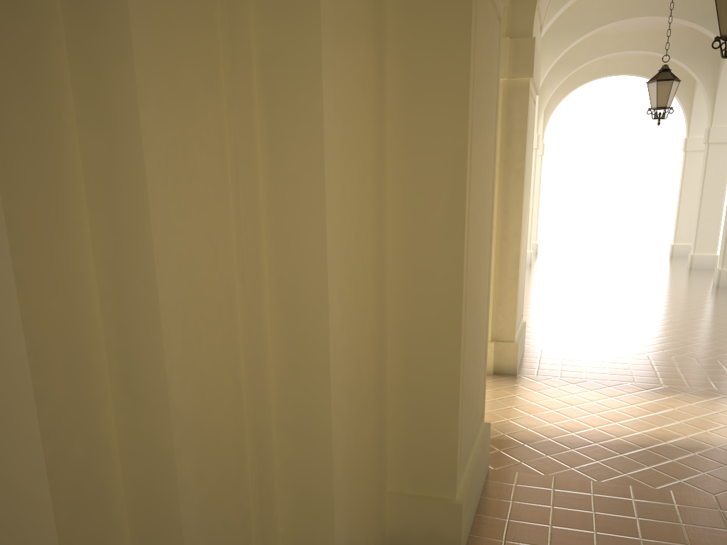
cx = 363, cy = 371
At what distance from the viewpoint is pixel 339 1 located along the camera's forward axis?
2.66 meters

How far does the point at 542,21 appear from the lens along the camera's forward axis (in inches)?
316

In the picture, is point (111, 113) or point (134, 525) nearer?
point (111, 113)

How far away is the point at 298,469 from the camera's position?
3093 mm

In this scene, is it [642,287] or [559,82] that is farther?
[559,82]

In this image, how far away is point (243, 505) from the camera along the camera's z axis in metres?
2.89

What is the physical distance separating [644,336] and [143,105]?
31.9 feet

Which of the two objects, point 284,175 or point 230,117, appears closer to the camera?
point 230,117

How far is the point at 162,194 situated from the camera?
2.15 m

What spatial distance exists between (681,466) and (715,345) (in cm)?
504

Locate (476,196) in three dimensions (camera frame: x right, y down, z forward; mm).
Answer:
(691, -1073, 3815)

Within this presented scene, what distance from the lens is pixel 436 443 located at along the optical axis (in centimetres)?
391

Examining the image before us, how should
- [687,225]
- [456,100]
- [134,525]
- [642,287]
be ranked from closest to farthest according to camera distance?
1. [134,525]
2. [456,100]
3. [642,287]
4. [687,225]

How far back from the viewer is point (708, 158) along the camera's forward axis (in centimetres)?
1784

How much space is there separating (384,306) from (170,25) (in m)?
1.93

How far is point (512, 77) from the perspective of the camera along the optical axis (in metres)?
7.24

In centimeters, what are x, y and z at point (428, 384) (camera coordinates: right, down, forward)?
(40, 8, 382)

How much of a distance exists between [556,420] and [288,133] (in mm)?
4765

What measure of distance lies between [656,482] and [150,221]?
4.57 metres

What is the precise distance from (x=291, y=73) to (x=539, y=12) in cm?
629

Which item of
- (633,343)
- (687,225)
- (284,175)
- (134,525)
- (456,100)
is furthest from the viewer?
(687,225)

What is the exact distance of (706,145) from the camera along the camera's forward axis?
1787 cm

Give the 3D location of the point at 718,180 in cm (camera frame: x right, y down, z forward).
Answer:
(1022, -551, 1791)
